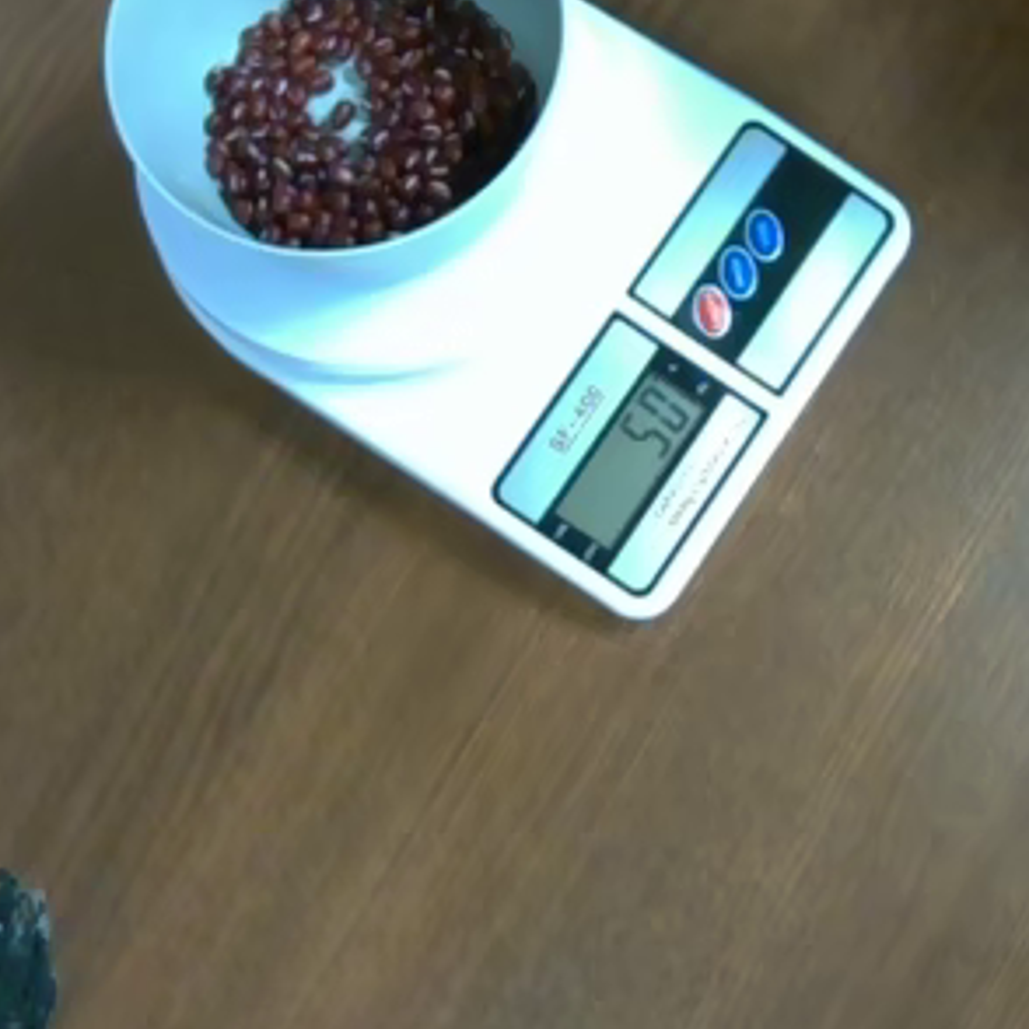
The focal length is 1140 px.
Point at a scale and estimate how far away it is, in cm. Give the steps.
Location: (589, 362)
Endpoints: (371, 445), (643, 38)
Size in pixels = sqrt((643 - 371)^2 + (445 - 38)^2) = 490 px
Actual size ≈ 15.2 cm
Depth = focal length * actual size / size in pixels = 1140 * 15.2 / 490 = 35.4 cm
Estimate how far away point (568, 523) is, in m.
0.334
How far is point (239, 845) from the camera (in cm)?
34.3
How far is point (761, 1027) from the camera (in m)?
0.328
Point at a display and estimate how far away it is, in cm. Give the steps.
Location: (659, 414)
Endpoints: (585, 531), (676, 390)
Size in pixels = sqrt((676 - 585)^2 + (531 - 390)^2) = 168 px
Actual size ≈ 5.0 cm
Depth = focal length * actual size / size in pixels = 1140 * 5.0 / 168 = 33.9 cm
